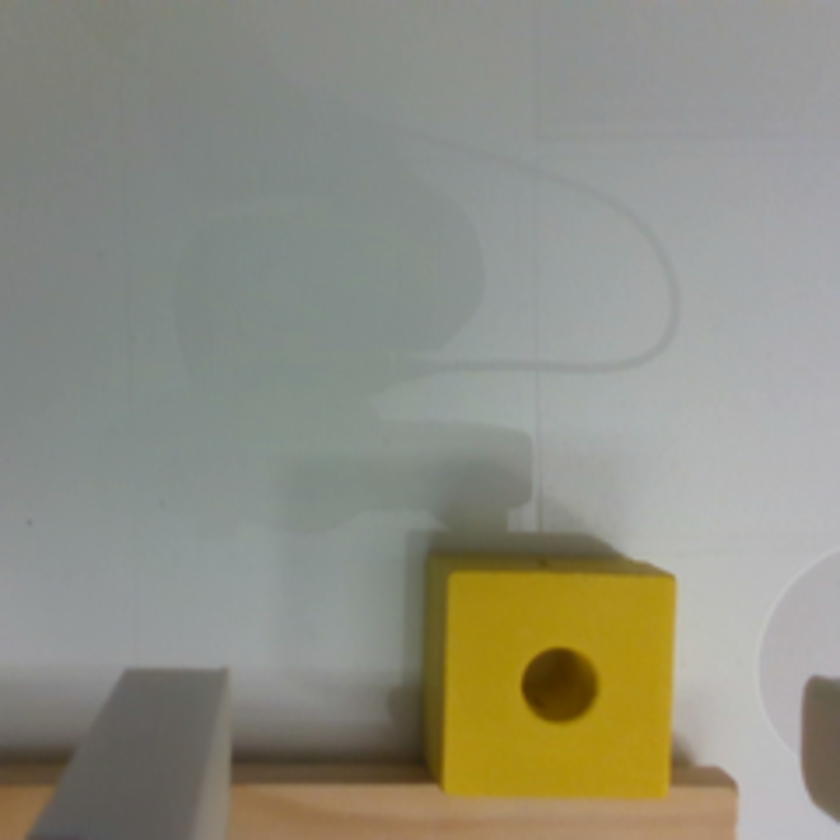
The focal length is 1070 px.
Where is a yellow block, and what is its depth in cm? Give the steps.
Pixel: (551, 652)
Opposite edges: (545, 797), (551, 562)
Span in the image = √((551 − 545)² + (797 − 562)²) = 235 px
True span ≈ 5.1 cm
Depth = focal length × true span / span in the image = 1070 × 5.1 / 235 = 23.2 cm
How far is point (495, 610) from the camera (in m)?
0.235
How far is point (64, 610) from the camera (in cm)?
26.1
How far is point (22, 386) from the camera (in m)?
0.258
